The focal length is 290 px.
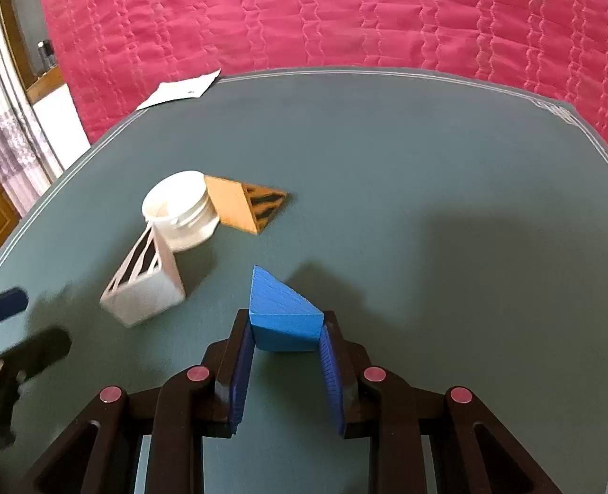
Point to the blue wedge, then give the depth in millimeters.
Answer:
(281, 313), 107 millimeters

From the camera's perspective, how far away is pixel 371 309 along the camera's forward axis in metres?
0.139

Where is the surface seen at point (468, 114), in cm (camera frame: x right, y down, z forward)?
(18.5, -14.5, 26.5)

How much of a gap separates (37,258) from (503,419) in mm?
375

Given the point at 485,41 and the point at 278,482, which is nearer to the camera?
the point at 278,482

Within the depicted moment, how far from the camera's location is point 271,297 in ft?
0.369

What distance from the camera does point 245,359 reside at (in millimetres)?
95

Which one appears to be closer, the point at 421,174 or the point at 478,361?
the point at 478,361

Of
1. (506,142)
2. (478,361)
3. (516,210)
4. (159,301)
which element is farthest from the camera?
(506,142)

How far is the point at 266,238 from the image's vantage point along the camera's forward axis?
178mm

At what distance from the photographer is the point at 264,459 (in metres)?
0.097

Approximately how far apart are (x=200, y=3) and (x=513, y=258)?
59.6 cm

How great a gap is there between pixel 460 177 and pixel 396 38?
1.101 ft

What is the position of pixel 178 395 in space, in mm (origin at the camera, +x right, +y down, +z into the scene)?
(-34, 41, 68)

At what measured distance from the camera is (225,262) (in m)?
0.169

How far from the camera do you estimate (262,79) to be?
1.307 ft

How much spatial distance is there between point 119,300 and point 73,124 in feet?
5.385

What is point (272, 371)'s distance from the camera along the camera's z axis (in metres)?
0.123
